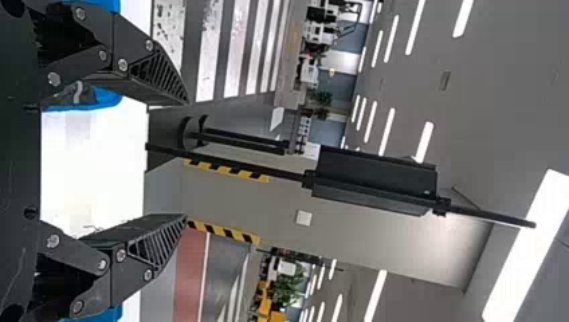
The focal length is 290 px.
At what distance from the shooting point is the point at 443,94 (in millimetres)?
3937

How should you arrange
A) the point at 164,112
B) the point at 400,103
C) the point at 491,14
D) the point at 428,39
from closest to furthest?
the point at 164,112 → the point at 491,14 → the point at 428,39 → the point at 400,103

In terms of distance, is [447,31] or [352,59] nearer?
[447,31]

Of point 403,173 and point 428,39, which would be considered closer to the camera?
point 403,173

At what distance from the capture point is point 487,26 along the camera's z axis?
123.91 inches

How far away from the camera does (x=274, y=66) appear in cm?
578.6

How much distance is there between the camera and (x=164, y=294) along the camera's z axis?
109.01 inches

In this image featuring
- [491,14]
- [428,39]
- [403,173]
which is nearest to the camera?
[403,173]

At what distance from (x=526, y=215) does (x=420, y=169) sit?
103.0 cm

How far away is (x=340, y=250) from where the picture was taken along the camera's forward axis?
259.5 cm

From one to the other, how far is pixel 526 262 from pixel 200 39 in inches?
114.85

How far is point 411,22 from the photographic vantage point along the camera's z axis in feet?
21.256

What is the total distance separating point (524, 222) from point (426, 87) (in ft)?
11.746

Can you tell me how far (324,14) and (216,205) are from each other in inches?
310.80

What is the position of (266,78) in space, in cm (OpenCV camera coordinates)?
(-33.5, -147.9, 527.0)

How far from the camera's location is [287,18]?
6.152 metres

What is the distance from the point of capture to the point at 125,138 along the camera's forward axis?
1.925 ft

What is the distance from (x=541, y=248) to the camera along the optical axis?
6.000 ft

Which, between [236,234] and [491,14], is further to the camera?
[491,14]

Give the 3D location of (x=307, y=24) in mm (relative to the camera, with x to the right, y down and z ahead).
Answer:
(693, -4062, 8687)

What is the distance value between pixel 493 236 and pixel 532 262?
1.570 ft

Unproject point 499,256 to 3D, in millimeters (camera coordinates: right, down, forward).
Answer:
(1662, 752, 2222)

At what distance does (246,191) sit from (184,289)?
1.520 metres
